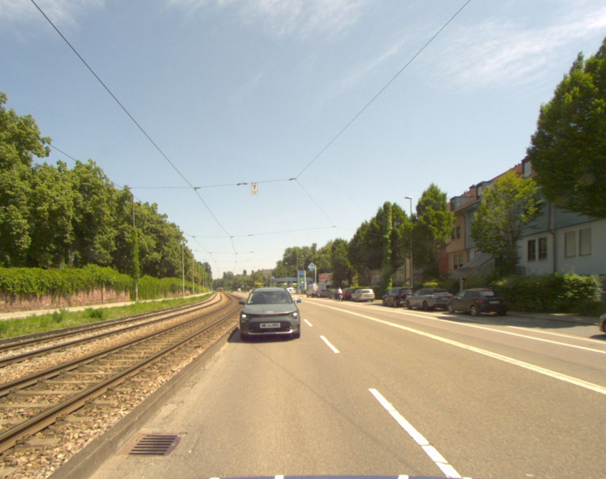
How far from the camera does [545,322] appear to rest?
1716 centimetres

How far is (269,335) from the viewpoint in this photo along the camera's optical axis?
10.0 metres

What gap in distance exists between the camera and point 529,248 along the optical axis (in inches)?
1089

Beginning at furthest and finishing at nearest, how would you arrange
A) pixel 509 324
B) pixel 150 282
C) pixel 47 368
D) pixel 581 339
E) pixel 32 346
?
pixel 150 282 > pixel 509 324 > pixel 581 339 > pixel 32 346 > pixel 47 368

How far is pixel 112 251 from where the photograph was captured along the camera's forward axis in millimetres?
47143

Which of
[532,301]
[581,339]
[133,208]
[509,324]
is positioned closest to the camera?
[581,339]

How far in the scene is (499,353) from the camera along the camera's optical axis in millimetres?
8834

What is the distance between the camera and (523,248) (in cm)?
2838

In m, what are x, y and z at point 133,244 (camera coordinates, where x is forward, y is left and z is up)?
(48.09, 22.80, -0.86)

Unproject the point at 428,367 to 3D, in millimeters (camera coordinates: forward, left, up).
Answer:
(7205, -2479, -2573)

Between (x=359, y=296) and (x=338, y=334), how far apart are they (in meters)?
30.3

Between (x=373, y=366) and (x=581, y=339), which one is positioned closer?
(x=373, y=366)

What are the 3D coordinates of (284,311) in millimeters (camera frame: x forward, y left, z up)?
(11083, 607, -2267)

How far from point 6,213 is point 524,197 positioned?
33.7m

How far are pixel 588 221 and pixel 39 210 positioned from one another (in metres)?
34.5

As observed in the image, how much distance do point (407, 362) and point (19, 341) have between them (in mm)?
11165

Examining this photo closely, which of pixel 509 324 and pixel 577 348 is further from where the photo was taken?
pixel 509 324

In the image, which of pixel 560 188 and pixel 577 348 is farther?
pixel 560 188

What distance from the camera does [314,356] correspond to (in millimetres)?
8752

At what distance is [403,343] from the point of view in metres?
10.4

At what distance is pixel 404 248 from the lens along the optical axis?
37.4 meters

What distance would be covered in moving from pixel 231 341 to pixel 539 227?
23.9 meters

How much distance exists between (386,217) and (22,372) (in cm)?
4214
